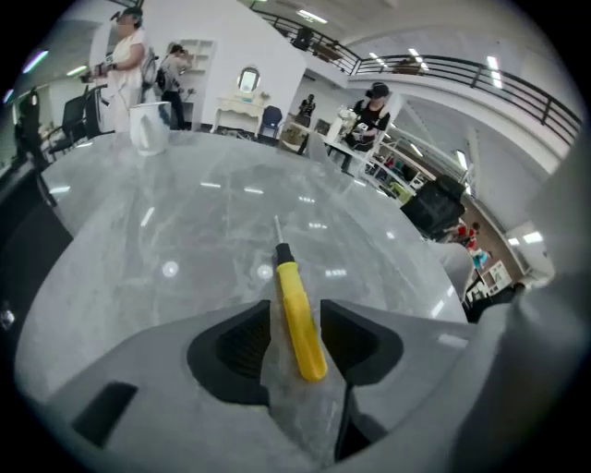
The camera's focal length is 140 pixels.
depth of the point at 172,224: 122 mm
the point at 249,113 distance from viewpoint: 2200 mm
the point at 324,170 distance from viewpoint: 416 mm
